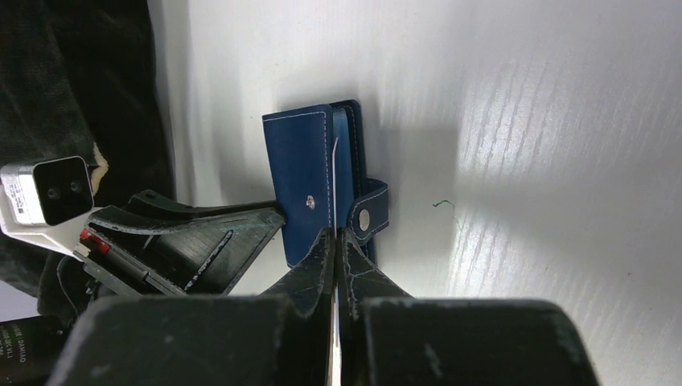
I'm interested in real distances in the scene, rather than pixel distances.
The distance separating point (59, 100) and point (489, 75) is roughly 31.5 cm.
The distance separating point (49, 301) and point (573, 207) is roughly 41.9 cm.
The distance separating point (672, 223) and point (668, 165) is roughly 1.9 cm.
